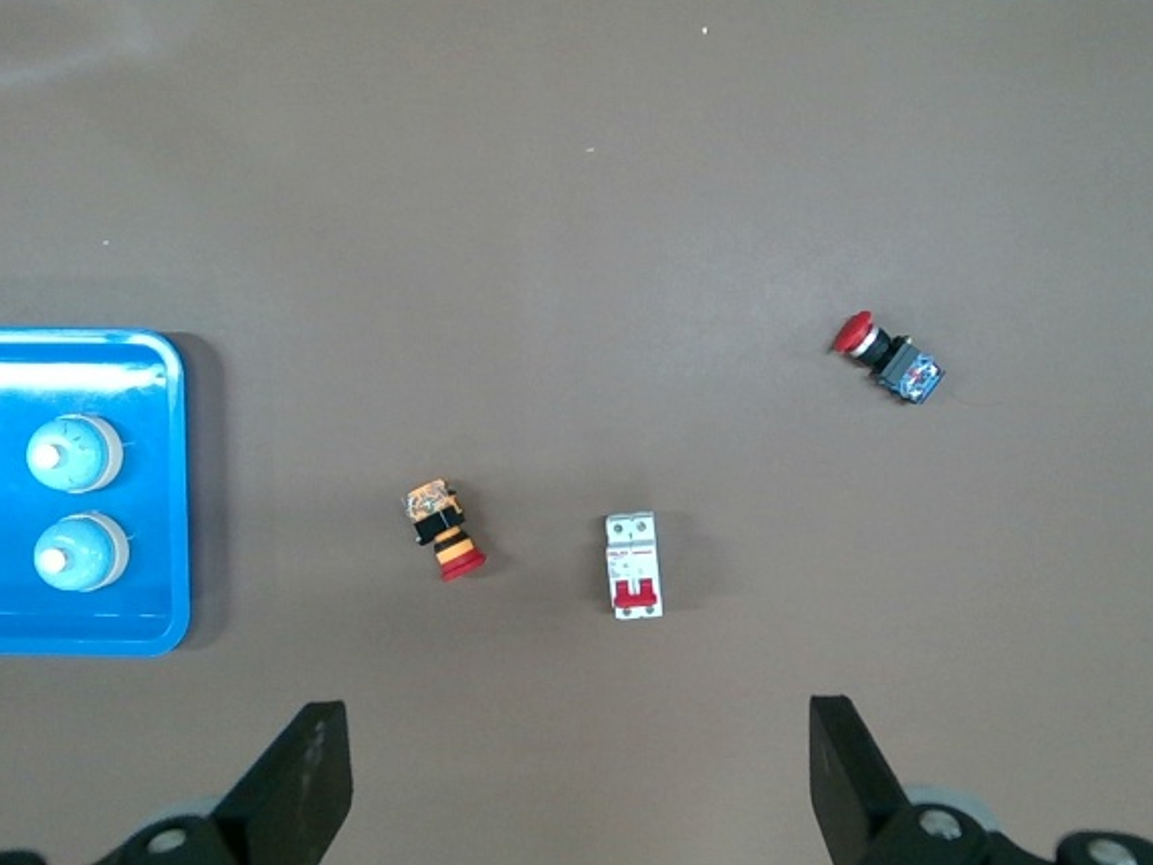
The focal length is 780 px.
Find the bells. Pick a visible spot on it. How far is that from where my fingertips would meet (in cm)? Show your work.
Where the fingertips would meet: pixel (578, 712), depth ≈ 16.4 cm
Bells: pixel (73, 457), depth ≈ 61.0 cm
Ahead = object depth − fingertip depth = 61.0 − 16.4 = 44.6 cm
Right of the fingertips ≈ -42.8 cm
Down from the fingertips ≈ -3.6 cm
Total distance = √(ahead² + right² + down²) = √(44.6² + (-42.8)² + (-3.6)²) = 61.9 cm
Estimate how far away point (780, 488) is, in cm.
62.7
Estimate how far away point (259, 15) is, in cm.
61.9
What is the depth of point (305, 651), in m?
0.651
